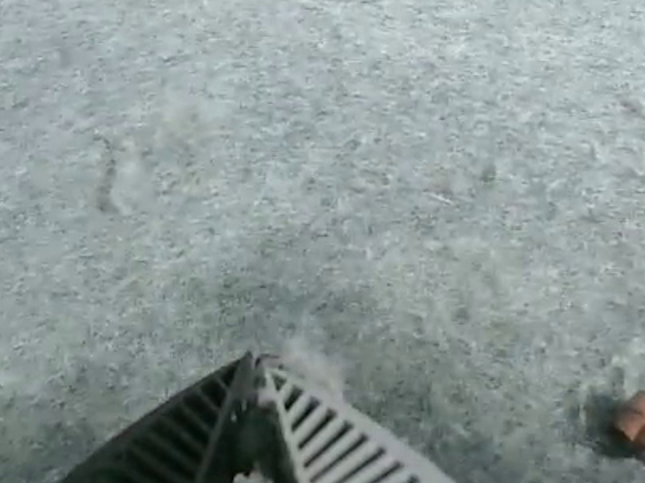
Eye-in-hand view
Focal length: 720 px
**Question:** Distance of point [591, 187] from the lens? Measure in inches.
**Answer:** around 10.9 in

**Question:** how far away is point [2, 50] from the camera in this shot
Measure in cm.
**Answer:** around 34.3 cm

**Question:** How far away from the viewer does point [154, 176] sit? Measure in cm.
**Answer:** around 28.2 cm

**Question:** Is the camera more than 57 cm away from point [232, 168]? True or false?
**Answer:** false

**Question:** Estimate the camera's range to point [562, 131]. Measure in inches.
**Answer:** around 11.8 in

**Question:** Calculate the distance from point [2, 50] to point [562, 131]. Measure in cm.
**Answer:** around 25.8 cm

